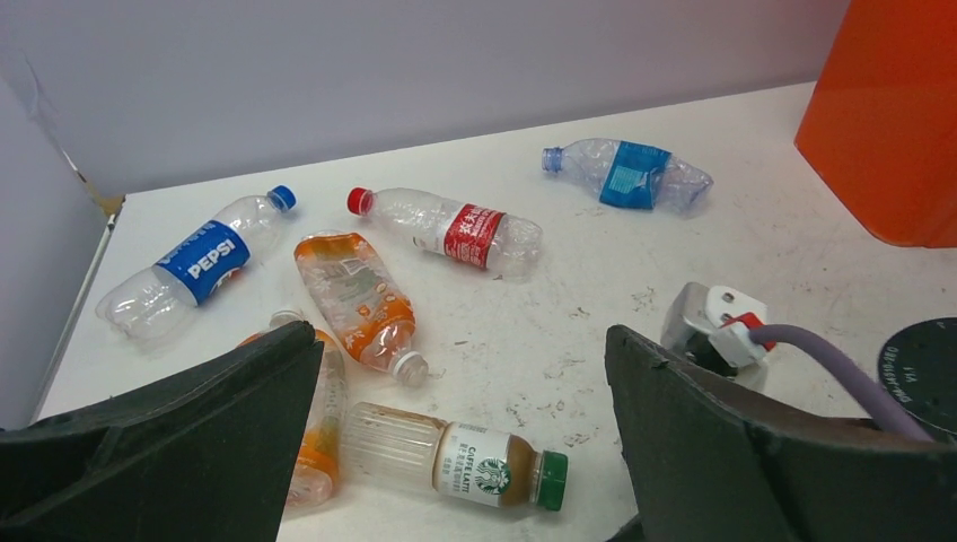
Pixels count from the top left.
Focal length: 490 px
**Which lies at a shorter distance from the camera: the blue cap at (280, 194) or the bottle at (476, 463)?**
The bottle

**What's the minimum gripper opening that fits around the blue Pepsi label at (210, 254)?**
Around 7.1 centimeters

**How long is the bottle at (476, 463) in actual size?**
Around 16.5 centimeters

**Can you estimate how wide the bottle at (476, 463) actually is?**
Around 5.0 centimeters

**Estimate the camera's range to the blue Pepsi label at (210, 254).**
Around 50.3 centimeters

